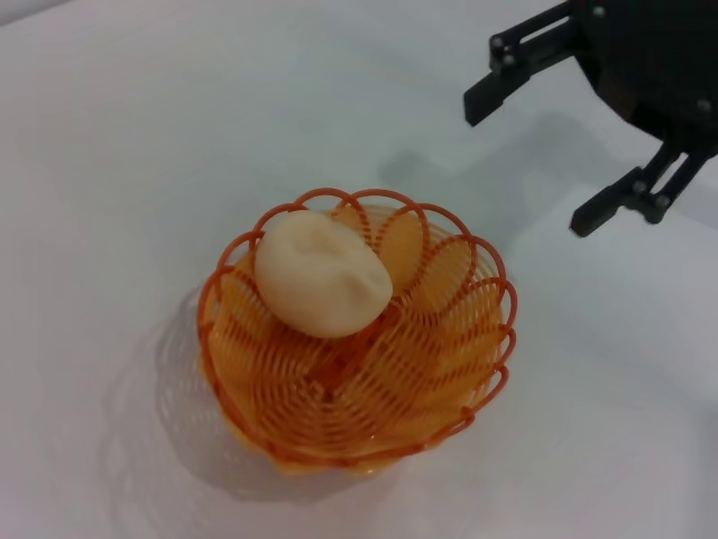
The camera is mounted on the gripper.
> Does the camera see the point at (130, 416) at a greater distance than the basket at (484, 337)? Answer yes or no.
no
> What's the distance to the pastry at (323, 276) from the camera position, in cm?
It's 30.9 centimeters away.
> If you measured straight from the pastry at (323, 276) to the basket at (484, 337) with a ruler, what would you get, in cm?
Just about 9.1 centimeters.
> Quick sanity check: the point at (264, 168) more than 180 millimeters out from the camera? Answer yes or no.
yes
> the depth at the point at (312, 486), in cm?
It's roughly 29.6 centimeters from the lens.
